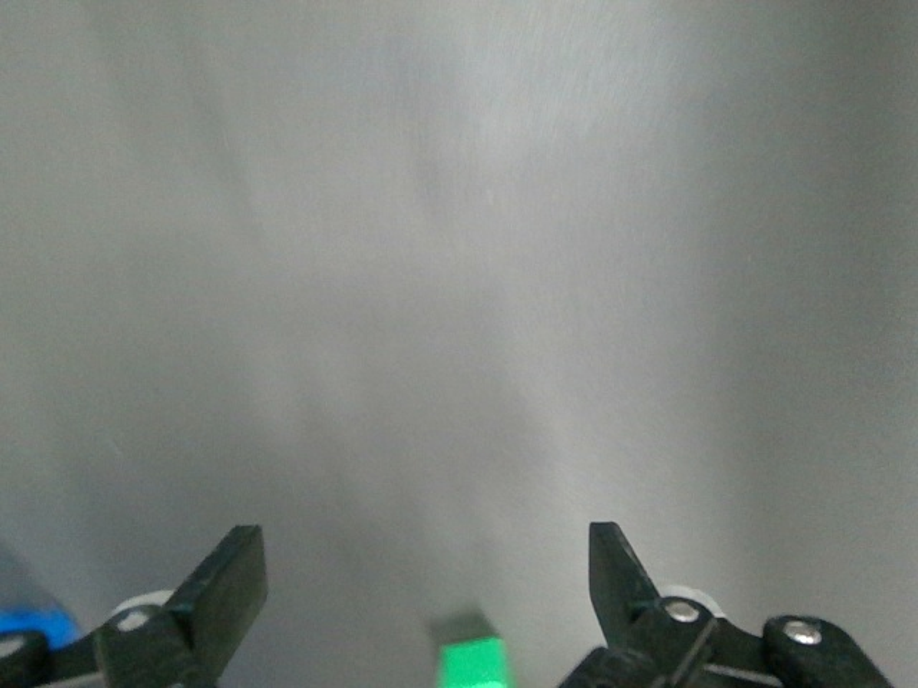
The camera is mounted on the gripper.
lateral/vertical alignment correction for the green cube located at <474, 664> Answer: Right by 0.6 in, down by 5.3 in.
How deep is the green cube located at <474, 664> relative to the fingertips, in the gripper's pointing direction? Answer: About 5.8 in.
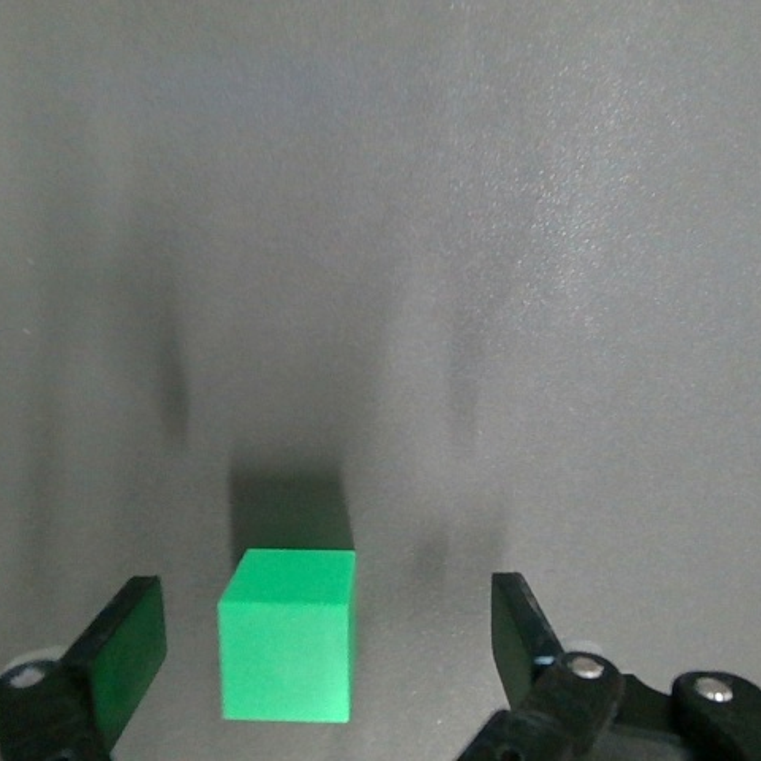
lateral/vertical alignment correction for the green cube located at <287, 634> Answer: Left by 0.4 in, down by 0.1 in.
